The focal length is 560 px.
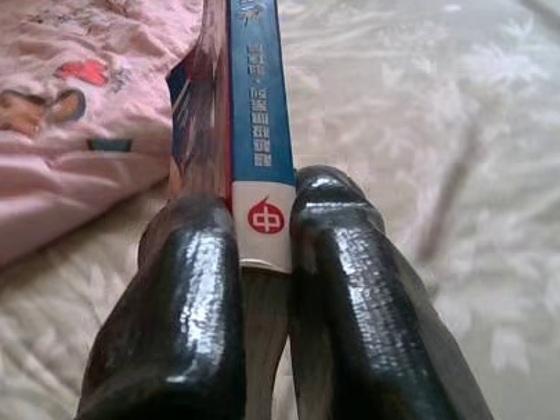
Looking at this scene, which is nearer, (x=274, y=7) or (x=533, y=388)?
(x=274, y=7)

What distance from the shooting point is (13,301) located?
376 mm

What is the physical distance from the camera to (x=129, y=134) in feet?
1.47

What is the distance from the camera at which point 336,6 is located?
0.78 m

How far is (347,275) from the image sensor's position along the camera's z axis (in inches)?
2.59

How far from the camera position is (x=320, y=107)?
1.874 feet

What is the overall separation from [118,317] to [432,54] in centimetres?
64.1

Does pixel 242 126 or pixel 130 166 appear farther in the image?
pixel 130 166

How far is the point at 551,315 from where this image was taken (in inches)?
13.86

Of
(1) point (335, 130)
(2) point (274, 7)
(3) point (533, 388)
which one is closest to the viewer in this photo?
(2) point (274, 7)

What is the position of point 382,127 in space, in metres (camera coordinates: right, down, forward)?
(0.095, -0.077, 0.532)

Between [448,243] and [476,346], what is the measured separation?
90 mm

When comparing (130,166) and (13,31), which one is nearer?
(130,166)

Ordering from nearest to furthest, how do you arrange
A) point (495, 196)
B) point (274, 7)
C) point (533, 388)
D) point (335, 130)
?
point (274, 7) → point (533, 388) → point (495, 196) → point (335, 130)

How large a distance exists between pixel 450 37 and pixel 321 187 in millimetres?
649

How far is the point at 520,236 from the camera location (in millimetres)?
408

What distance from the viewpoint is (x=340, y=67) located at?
63.5cm

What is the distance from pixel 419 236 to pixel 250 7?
12.34 inches

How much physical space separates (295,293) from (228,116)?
37mm

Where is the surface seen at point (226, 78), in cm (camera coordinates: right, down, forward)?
(-1.1, -2.6, 10.7)

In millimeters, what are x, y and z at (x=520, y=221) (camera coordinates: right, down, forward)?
(175, 9, 420)

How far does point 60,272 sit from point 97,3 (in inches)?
21.80

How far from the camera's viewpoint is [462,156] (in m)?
0.49
